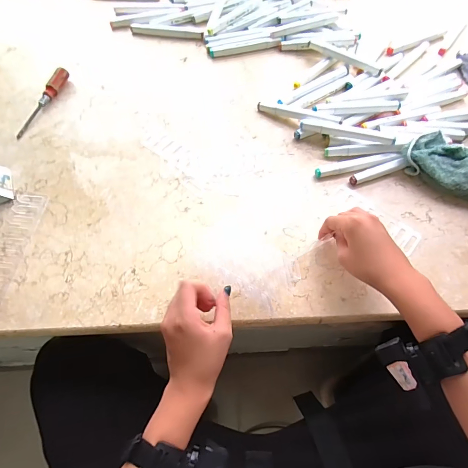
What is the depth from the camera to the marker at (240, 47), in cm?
64.2
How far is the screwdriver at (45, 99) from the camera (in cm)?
55.7
